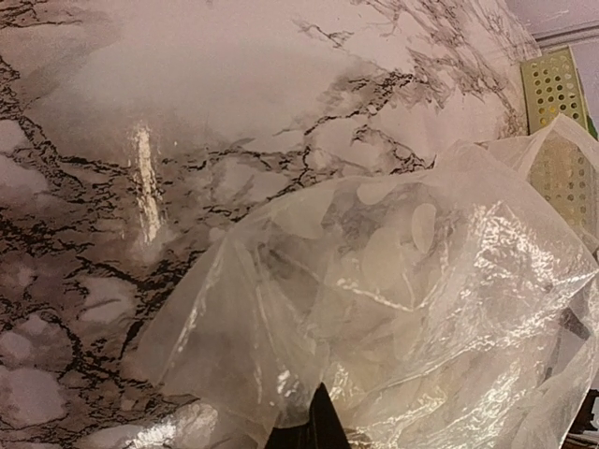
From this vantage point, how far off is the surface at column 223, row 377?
about 4.1 in

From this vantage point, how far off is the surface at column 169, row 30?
about 3.5 in

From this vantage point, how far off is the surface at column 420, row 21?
about 7.1 in

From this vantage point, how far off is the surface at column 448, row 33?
about 8.1 in

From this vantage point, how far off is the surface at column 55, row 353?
about 2.8 in

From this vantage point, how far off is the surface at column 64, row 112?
about 2.9 in

